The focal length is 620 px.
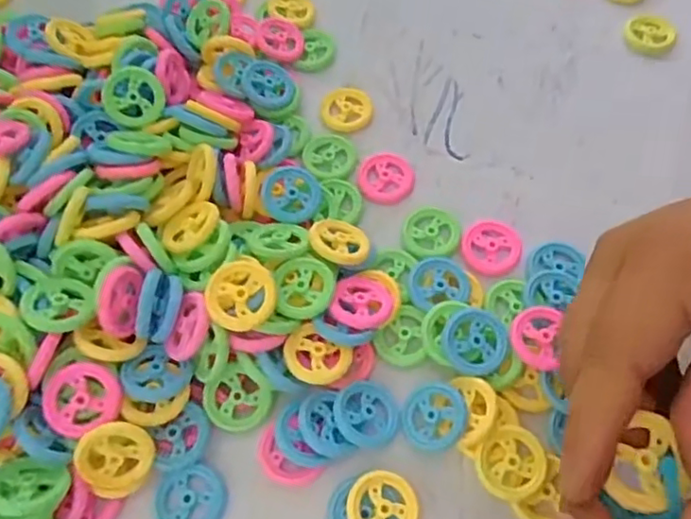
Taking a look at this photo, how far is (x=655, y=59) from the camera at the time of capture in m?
0.36

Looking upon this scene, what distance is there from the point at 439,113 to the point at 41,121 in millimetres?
209

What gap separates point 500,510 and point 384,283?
4.36 inches

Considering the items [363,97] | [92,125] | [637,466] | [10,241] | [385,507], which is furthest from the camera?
[363,97]

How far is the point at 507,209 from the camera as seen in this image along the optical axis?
32.4 centimetres

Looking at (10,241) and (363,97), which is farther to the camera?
(363,97)

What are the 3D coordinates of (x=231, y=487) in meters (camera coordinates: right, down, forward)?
(-0.049, 0.097, 0.266)

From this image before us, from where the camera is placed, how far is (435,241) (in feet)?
1.03

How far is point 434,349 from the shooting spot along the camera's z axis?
281mm

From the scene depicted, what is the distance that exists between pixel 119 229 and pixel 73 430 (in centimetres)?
8.7

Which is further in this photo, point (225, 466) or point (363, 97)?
point (363, 97)

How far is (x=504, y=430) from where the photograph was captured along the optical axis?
0.27 meters

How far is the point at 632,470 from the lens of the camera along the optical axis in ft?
0.63

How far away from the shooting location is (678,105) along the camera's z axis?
0.35 metres

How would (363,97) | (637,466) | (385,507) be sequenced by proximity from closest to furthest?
(637,466) → (385,507) → (363,97)

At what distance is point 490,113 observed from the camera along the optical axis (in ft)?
1.17

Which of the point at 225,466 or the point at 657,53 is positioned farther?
the point at 657,53

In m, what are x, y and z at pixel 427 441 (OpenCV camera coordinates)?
(0.035, 0.078, 0.266)

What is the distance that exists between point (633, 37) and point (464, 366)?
238 mm

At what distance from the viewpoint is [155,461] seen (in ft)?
0.86

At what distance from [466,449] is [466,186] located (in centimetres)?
13.9

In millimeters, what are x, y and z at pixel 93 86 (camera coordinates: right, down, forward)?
(-130, -89, 322)

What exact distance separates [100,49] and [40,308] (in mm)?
154
